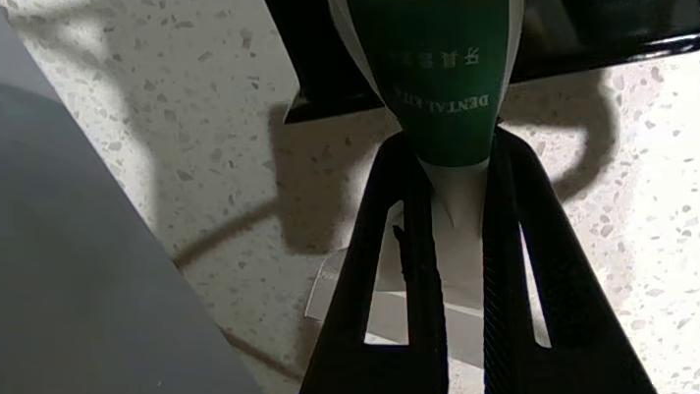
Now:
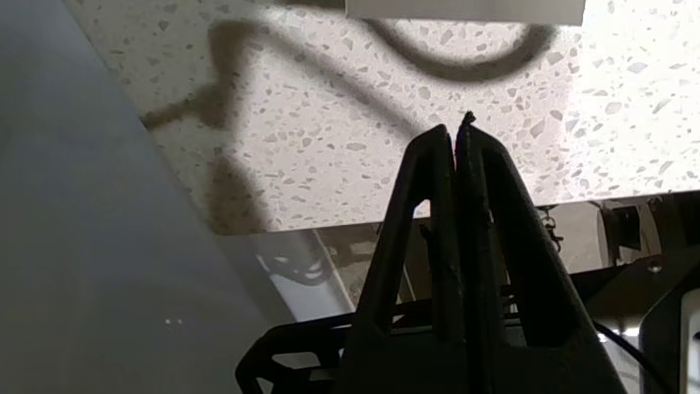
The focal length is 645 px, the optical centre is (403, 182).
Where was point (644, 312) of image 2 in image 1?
out of view
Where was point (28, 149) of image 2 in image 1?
[131, 293]
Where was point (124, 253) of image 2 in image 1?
[212, 391]
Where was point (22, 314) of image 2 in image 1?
out of view
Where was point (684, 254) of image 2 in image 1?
out of view
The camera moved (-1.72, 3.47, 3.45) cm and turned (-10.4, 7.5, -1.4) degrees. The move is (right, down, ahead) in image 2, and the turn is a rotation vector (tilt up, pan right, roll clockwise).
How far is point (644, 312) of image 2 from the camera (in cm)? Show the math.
Same point in image 1: out of view, so can't triangulate
Estimated depth ≈ 39.6 cm
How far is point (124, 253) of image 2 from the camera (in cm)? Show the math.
Same point in image 1: (212, 391)
Lens distortion: small
Without the rotation = (212, 391) rotated by (10.4, -7.5, 1.4) degrees = (122, 269)
Shift in y = 269 - 253 = 16 px
Pixels from centre = 269 - 182 = 87 px
Depth = (focal length · move down - pixels from centre · move ahead) / shift = (645 · 3.47 - 87 · 3.45) / 16 = (2238.15 - 300.15) / 16 = 1938 / 16 = 121.1 cm
